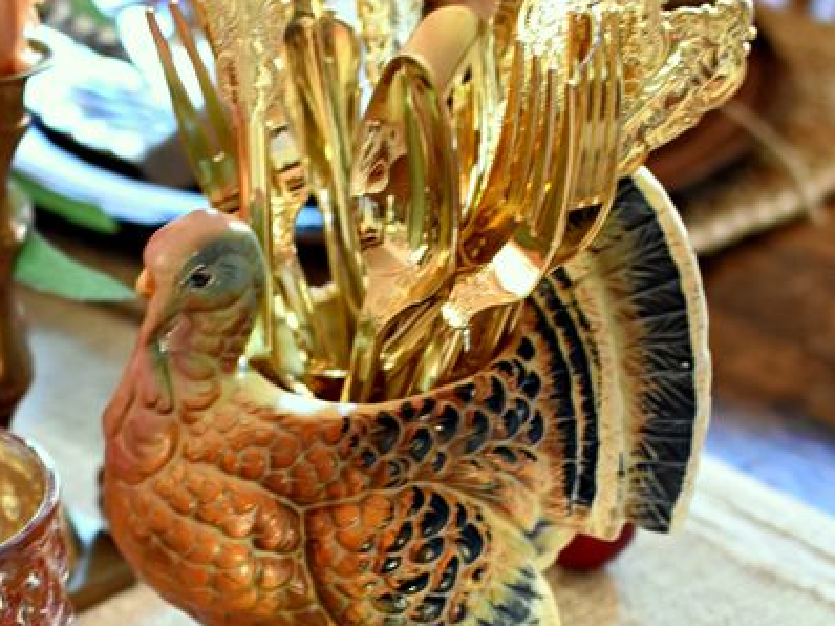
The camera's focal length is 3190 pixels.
the gold fork at [223, 179] grip opening (centimetres): 2.5
